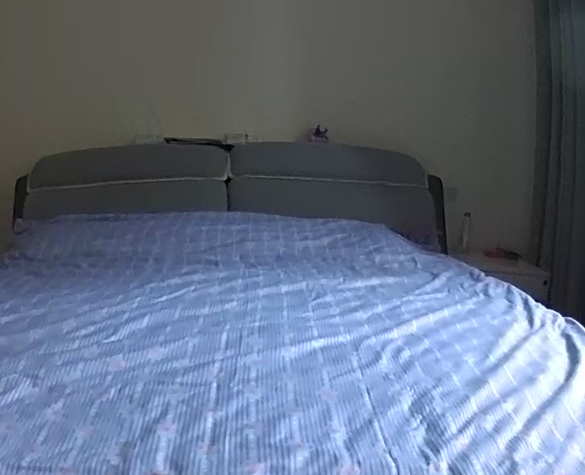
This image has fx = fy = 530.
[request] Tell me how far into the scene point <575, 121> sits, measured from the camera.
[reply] 214.7 centimetres
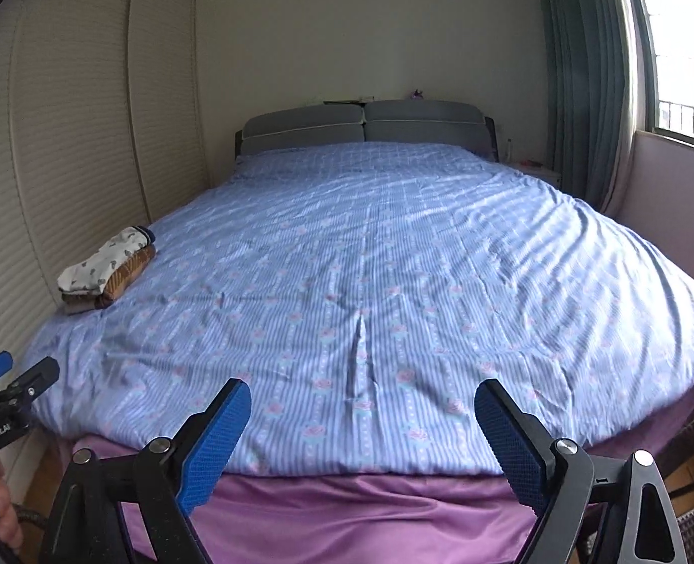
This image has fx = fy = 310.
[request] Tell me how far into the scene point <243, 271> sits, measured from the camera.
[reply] 57.8 centimetres
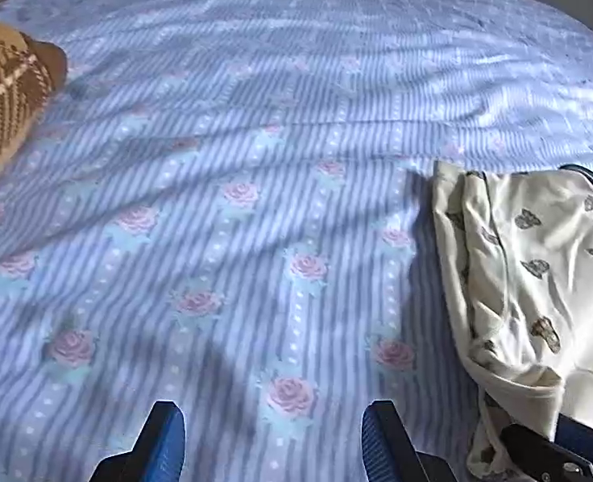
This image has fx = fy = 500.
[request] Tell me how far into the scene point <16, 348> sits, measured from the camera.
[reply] 20.2 centimetres
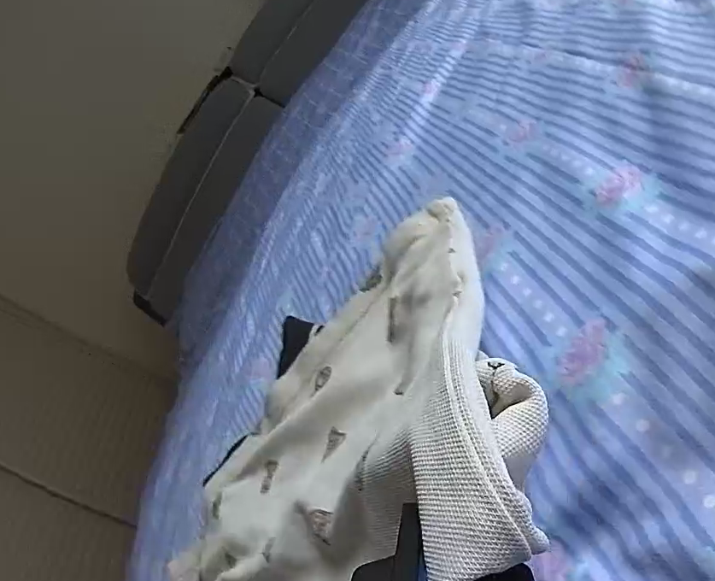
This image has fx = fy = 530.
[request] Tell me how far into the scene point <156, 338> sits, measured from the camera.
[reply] 235.5 centimetres
